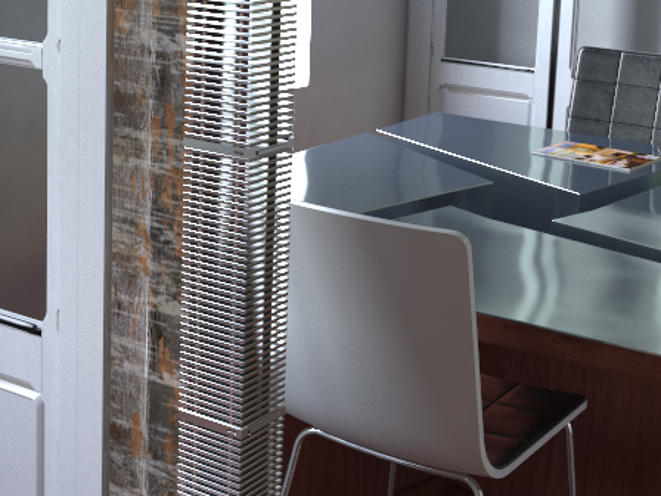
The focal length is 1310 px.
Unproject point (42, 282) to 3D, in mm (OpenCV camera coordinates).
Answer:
(-460, 54, 2106)

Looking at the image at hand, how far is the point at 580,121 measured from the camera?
4197 millimetres

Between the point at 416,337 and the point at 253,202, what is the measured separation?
50 centimetres

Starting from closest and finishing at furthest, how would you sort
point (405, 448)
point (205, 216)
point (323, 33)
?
point (205, 216) → point (405, 448) → point (323, 33)

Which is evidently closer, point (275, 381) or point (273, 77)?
point (273, 77)

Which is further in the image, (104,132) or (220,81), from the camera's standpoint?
(104,132)

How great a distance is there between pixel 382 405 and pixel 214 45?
0.79m

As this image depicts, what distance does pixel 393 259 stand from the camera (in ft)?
6.93

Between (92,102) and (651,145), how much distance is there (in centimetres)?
246

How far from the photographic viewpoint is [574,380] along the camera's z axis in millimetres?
2967

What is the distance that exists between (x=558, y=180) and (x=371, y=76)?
1.65 m

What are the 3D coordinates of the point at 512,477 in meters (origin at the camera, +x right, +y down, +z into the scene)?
(0.42, 0.52, 3.14)

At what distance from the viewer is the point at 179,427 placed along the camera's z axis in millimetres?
1954

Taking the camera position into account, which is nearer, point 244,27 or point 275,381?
point 244,27

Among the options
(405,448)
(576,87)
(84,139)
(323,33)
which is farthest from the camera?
(323,33)

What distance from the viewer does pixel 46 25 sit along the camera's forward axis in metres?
1.98

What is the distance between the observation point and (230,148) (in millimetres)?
1757

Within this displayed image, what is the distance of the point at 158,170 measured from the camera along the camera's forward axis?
73.6 inches

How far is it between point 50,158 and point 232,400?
48cm

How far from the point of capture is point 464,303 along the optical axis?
2.09 meters

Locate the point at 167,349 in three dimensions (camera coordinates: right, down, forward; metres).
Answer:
(-0.24, 0.14, 1.93)

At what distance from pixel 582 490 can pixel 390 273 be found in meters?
1.11

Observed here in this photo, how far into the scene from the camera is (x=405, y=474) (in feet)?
10.6
